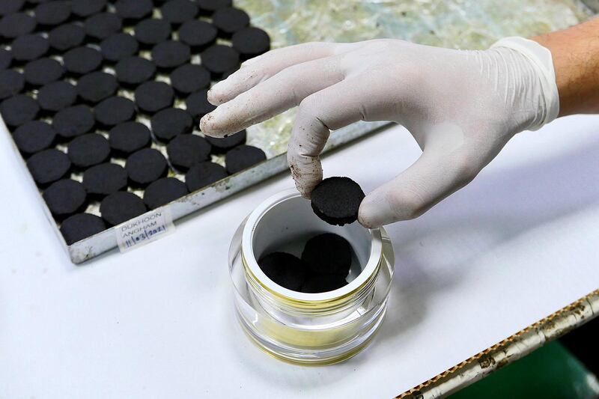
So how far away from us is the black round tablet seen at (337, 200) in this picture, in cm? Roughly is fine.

48 centimetres

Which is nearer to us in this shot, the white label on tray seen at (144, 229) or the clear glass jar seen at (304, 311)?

the clear glass jar

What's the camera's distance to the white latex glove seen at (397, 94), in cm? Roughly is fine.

50 centimetres

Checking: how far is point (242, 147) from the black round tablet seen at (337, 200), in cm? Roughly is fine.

15 centimetres

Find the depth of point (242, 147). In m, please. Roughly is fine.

0.61 metres

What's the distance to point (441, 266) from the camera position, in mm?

554 millimetres

